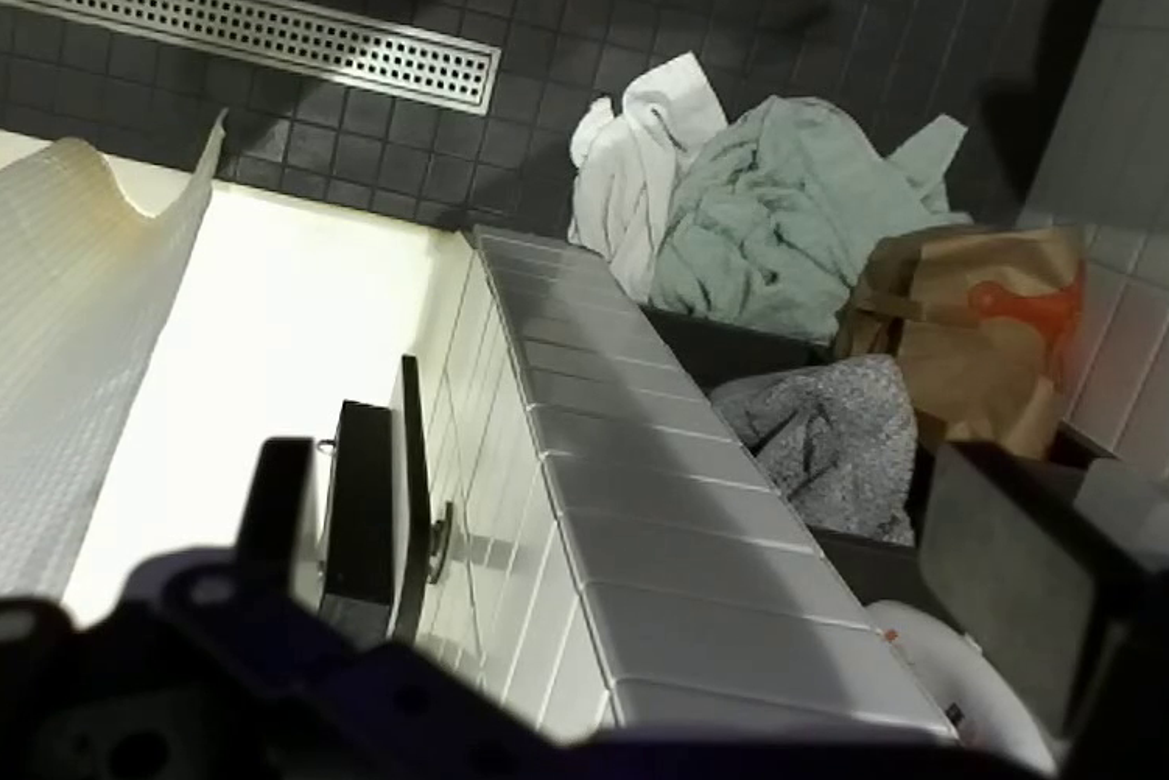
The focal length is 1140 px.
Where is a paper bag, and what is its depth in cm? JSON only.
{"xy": [965, 296], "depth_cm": 102.5}
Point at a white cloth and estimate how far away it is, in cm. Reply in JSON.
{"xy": [634, 148], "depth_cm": 123.3}
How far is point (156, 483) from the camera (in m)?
1.370
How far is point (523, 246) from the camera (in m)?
1.246
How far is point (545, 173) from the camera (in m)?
1.278
